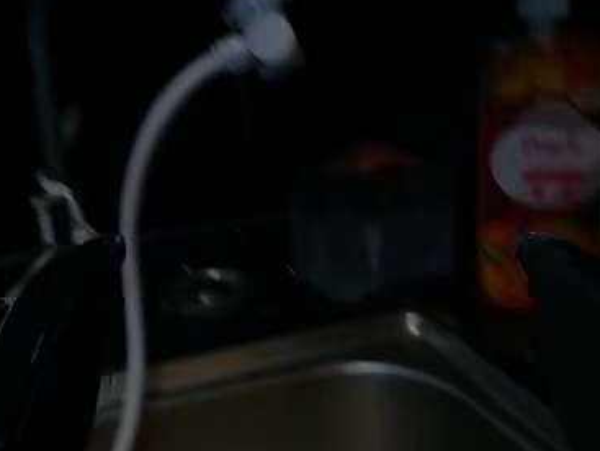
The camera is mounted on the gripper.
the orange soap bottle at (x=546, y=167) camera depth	45.1 centimetres
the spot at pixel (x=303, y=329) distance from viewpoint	51.6 centimetres
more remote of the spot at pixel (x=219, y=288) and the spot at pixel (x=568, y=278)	the spot at pixel (x=219, y=288)
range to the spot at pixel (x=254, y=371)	49.4 centimetres
